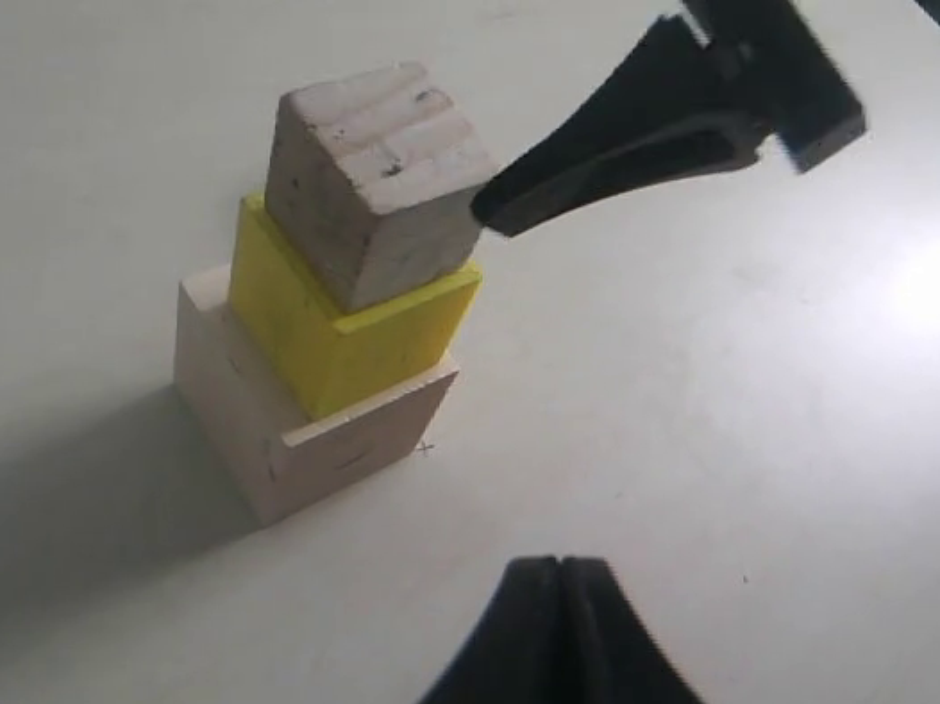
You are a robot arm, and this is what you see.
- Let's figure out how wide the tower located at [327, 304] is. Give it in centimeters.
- I'd put it at 8.6 cm.
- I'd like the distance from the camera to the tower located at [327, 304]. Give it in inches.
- 11.0 in or so.
